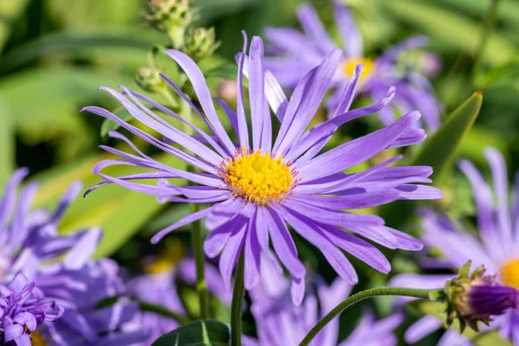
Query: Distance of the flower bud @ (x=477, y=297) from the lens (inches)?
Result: From the viewpoint of this photo, the flower bud @ (x=477, y=297) is 4.9 in away.
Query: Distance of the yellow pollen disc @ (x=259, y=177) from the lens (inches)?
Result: From the viewpoint of this photo, the yellow pollen disc @ (x=259, y=177) is 5.8 in away.
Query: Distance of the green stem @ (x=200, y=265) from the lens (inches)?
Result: From the viewpoint of this photo, the green stem @ (x=200, y=265) is 5.9 in away.
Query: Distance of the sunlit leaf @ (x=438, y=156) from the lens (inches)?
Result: From the viewpoint of this photo, the sunlit leaf @ (x=438, y=156) is 6.9 in away.
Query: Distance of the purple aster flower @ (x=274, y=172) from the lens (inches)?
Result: From the viewpoint of this photo, the purple aster flower @ (x=274, y=172) is 5.9 in away.
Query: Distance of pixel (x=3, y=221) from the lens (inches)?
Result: From the viewpoint of this photo, pixel (x=3, y=221) is 7.0 in away.
